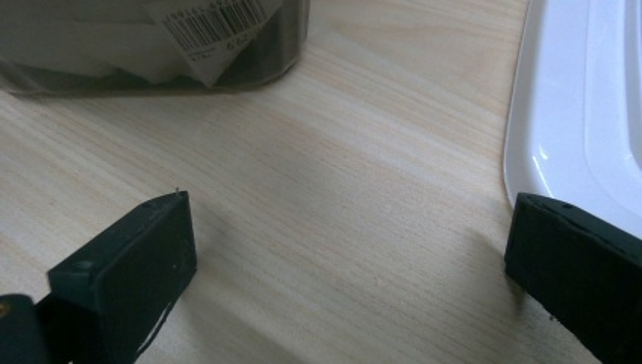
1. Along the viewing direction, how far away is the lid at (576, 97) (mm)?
113 mm
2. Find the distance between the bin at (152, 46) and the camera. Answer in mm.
100 mm
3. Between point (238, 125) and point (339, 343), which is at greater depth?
point (238, 125)
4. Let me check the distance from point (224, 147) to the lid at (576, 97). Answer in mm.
123 mm
